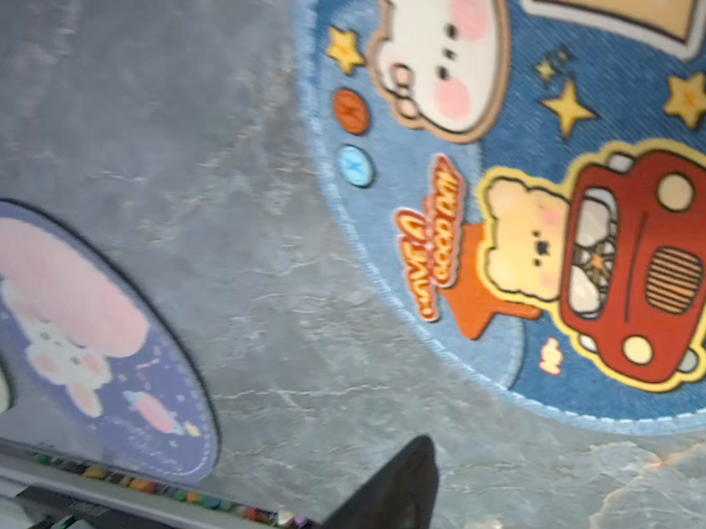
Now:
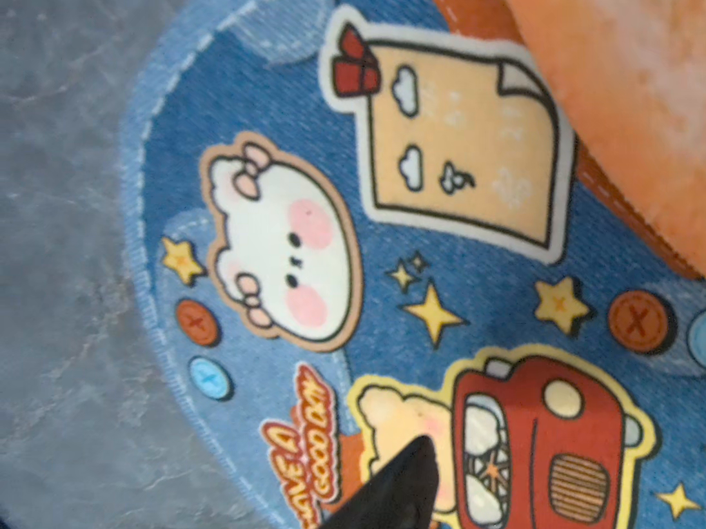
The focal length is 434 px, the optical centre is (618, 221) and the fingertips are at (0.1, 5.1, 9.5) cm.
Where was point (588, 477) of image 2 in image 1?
[684, 269]
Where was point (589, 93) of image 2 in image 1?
out of view
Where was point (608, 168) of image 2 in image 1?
out of view
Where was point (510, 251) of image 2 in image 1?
[650, 47]
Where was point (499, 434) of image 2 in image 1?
[609, 227]
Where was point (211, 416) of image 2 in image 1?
[351, 203]
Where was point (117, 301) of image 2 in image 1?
[275, 93]
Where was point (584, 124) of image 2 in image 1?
out of view
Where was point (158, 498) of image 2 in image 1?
[290, 284]
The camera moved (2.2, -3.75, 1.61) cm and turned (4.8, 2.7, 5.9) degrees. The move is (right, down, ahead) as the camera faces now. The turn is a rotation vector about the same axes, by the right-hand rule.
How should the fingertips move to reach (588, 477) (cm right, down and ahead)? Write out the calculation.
In image 1: (684, 269)
Lens distortion: small
With the camera's turn undone = (684, 269) rotated by (-4.8, -2.7, -5.9) degrees = (670, 300)
Shift in y = 300 - 477 = -177 px
Pixels from centre = 300 - 221 = 79 px
Depth = (focal length * move down - pixels from centre * move ahead) / shift = (434 * (-3.75) - 79 * 1.61) / (-177) = (-1627.5 - 127.19) / (-177) = -1754.69 / (-177) = 9.9 cm
Right of the camera ~ -0.7 cm
Down from the camera ~ 5.5 cm
Offset = (right, down, depth) - fingertips = (-0.7, 5.5, 9.9) - (0.1, 5.1, 9.5) = (-0.8, 0.4, 0.4) cm
Is that point where the fingertips would close? yes
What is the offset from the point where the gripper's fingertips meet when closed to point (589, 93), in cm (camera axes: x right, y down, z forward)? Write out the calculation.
In image 1: out of view, so can't triangulate
Depth by eye ~ 7.5 cm
Right of the camera = (x - centre x) * depth / focal length = (589 - 618) * 7.5 / 434 = -0.5 cm
Down from the camera = (y - centre y) * depth / focal length = (93 - 221) * 7.5 / 434 = -2.2 cm
Offset = (right, down, depth) - fingertips = (-0.5, -2.2, 7.5) - (0.1, 5.1, 9.5) = (-0.6, -7.3, -2.0) cm
Is that point where the fingertips would close? no
